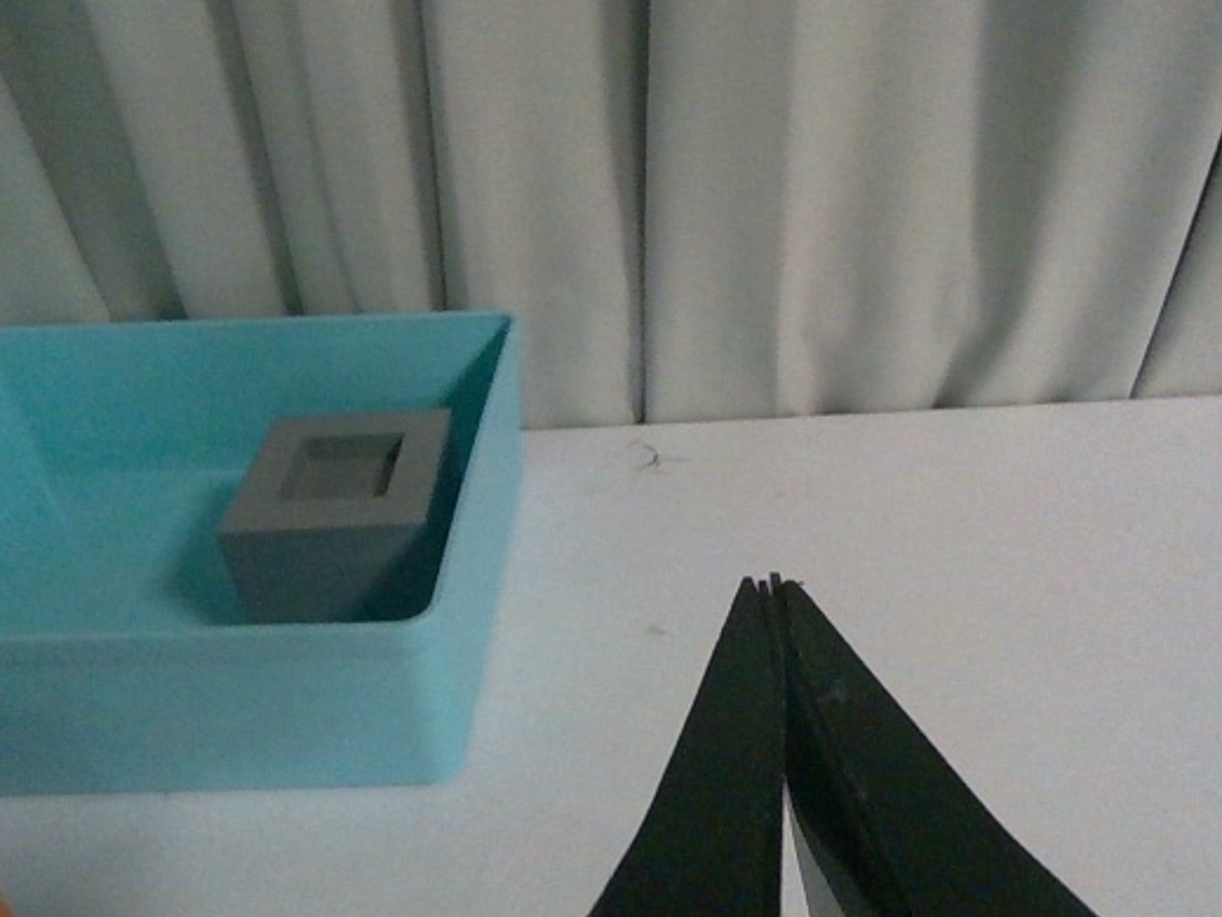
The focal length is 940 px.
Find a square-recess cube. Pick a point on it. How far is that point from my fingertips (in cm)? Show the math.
Where the fingertips would meet: pixel (730, 600), depth ≈ 10.0 cm
Square-recess cube: pixel (334, 525), depth ≈ 40.4 cm
Ahead = object depth - fingertip depth = 40.4 - 10.0 = 30.4 cm
Right of the fingertips ≈ -14.7 cm
Down from the fingertips ≈ 3.6 cm
Distance = sqrt(ahead^2 + right^2 + down^2) = sqrt(30.4^2 + (-14.7)^2 + 3.6^2) = 34.0 cm
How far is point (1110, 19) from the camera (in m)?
0.462
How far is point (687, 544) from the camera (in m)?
0.517
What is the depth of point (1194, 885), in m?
0.349
